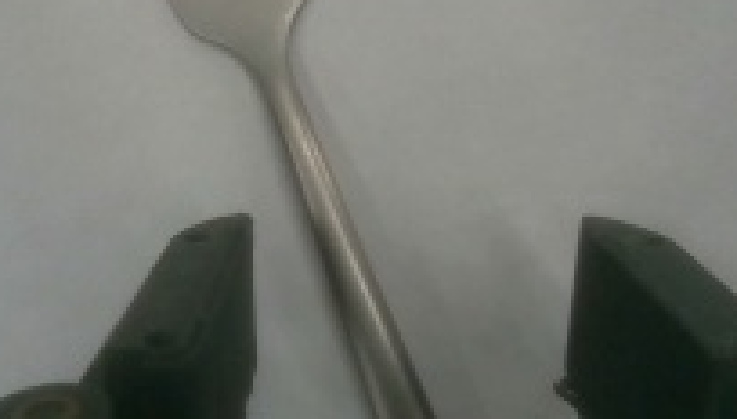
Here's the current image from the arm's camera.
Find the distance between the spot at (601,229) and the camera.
about 3.6 inches

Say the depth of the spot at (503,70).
about 4.9 inches

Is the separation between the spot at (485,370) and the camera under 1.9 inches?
nope

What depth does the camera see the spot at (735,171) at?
about 4.9 inches

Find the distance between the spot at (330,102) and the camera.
about 4.9 inches

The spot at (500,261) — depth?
about 4.8 inches

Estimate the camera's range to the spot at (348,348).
about 4.8 inches

